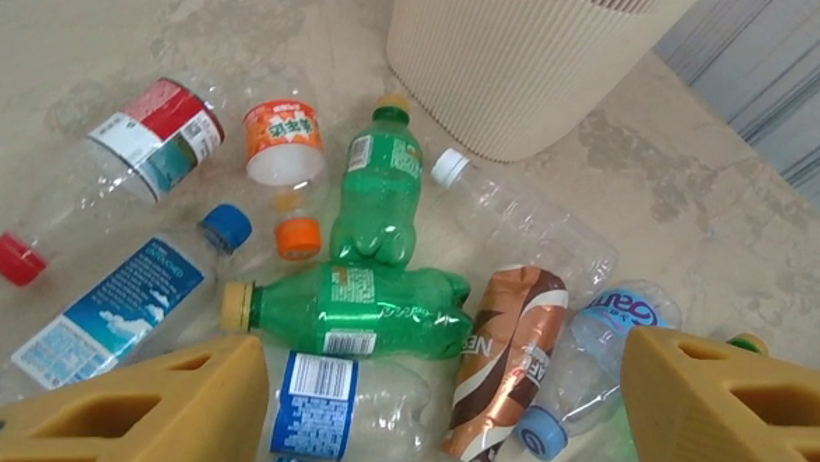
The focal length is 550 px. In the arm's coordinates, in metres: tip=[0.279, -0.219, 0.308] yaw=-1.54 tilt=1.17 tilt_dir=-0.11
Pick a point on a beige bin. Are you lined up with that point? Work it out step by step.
Beige bin: pixel (553, 20)
Spot straight below the gripper: below the image
Gap right in the image ≈ 0.119 m
Gap up in the image ≈ 0.283 m
Image right, in the arm's axes = (cos(yaw), sin(yaw)) = (cos(-1.54), sin(-1.54)) = (0.031, -1.000)
Image up, in the arm's axes = (-sin(yaw), cos(yaw)) = (1.000, 0.031)
Move = gap right × image right + gap up × image up = 0.119 × (0.031, -1.000) + 0.283 × (1.000, 0.031) = (0.287, -0.110) m
Goal = tip + move = (0.279, -0.219) + (0.287, -0.110) = (0.566, -0.329) m
Distance to move = √(0.287² + (-0.110)²) = 0.307 m
Lined up (within 0.02 m)? 0.307 ≥ 0.02, so no
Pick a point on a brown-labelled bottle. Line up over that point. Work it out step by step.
Brown-labelled bottle: pixel (504, 361)
Spot straight below the gripper: below the image
Gap right in the image ≈ 0.122 m
Gap up in the image ≈ 0.089 m
Image right, in the arm's axes = (cos(yaw), sin(yaw)) = (cos(-1.54), sin(-1.54)) = (0.031, -1.000)
Image up, in the arm's axes = (-sin(yaw), cos(yaw)) = (1.000, 0.031)
Move = gap right × image right + gap up × image up = 0.122 × (0.031, -1.000) + 0.089 × (1.000, 0.031) = (0.093, -0.119) m
Goal = tip + move = (0.279, -0.219) + (0.093, -0.119) = (0.372, -0.338) m
Distance to move = √(0.093² + (-0.119)²) = 0.151 m
Lined up before the move (within 0.02 m)? 0.151 ≥ 0.02, so no
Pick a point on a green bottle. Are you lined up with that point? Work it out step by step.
Green bottle: pixel (377, 193)
Spot straight below the gripper: below the image
Gap right in the image ≈ 0.028 m
Gap up in the image ≈ 0.198 m
Image right, in the arm's axes = (cos(yaw), sin(yaw)) = (cos(-1.54), sin(-1.54)) = (0.031, -1.000)
Image up, in the arm's axes = (-sin(yaw), cos(yaw)) = (1.000, 0.031)
Move = gap right × image right + gap up × image up = 0.028 × (0.031, -1.000) + 0.198 × (1.000, 0.031) = (0.199, -0.022) m
Goal = tip + move = (0.279, -0.219) + (0.199, -0.022) = (0.478, -0.241) m
Distance to move = √(0.199² + (-0.022)²) = 0.200 m
Lined up (within 0.02 m)? 0.200 ≥ 0.02, so no
